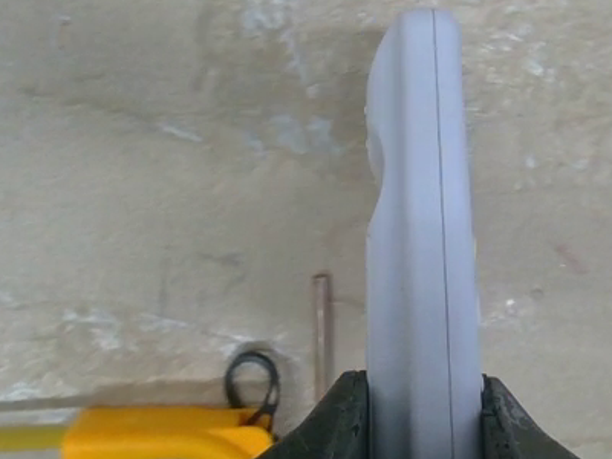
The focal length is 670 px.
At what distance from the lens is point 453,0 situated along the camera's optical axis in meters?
0.188

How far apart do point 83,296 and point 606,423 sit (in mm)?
175

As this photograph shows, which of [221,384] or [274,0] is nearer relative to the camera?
[274,0]

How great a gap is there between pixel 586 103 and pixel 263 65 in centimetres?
9.6

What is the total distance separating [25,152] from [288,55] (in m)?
0.074

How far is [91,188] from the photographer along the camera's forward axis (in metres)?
0.196

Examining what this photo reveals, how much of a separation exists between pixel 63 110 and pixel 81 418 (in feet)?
0.284

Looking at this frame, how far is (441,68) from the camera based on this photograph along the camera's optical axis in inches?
5.67

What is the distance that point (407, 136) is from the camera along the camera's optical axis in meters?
0.137

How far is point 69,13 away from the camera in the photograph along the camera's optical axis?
187 mm

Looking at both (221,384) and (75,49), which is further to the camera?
(221,384)

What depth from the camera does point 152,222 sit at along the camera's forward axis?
0.198 m

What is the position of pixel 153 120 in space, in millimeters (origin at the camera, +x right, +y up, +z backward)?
(-40, 29, -193)

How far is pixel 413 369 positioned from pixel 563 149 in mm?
112

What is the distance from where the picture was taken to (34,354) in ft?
0.673

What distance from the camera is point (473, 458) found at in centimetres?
10.8

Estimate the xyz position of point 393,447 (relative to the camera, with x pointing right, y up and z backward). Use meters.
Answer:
(0.015, -0.038, -0.113)

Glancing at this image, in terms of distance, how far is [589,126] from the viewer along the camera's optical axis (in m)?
0.196

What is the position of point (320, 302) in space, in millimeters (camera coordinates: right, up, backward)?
(5, -22, -204)

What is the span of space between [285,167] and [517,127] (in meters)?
0.070

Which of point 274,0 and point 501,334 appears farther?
point 501,334
